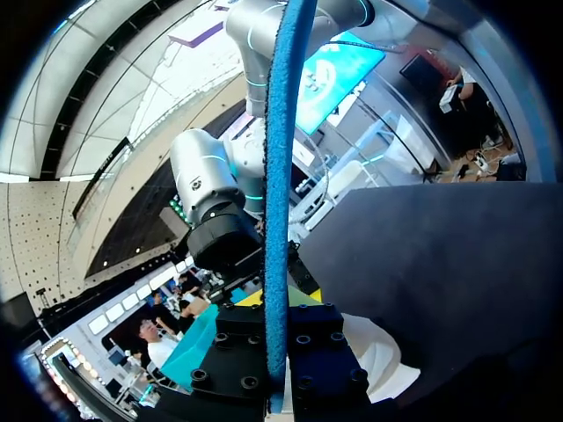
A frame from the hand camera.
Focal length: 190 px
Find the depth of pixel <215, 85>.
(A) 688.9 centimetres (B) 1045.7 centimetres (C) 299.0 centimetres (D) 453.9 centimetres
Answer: D
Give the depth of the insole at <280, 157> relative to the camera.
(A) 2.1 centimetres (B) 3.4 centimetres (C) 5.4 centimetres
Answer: C
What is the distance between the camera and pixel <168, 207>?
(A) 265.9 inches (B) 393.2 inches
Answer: A
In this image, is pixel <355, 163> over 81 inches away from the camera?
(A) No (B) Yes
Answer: A
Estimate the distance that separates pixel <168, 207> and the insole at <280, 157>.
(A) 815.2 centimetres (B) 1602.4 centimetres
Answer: A
